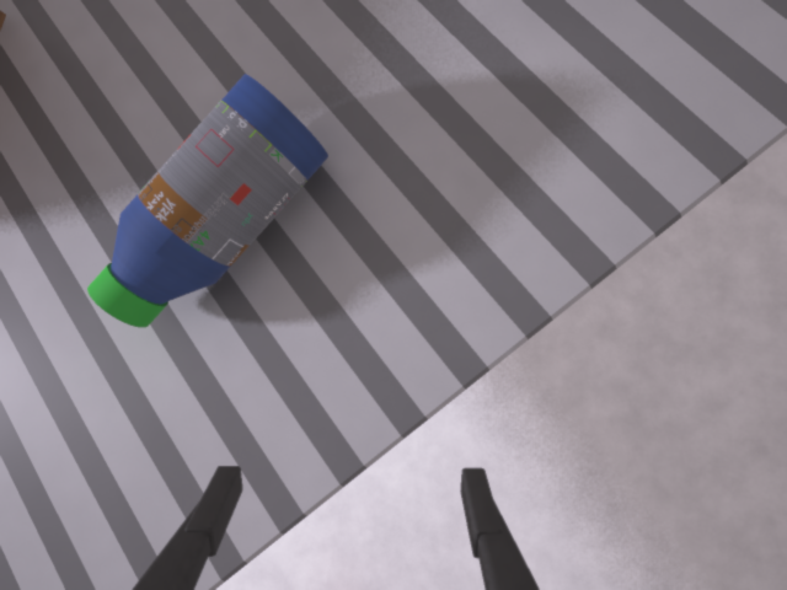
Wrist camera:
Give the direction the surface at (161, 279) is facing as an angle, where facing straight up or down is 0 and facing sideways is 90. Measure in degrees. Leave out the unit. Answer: 57
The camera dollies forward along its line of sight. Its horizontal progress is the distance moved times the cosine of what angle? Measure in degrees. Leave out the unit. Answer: 76
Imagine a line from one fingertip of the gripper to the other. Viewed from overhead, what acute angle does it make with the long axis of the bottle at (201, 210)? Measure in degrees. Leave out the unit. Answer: 48
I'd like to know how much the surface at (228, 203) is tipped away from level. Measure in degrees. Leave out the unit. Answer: 48
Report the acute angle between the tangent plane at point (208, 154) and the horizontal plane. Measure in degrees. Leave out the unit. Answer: 4
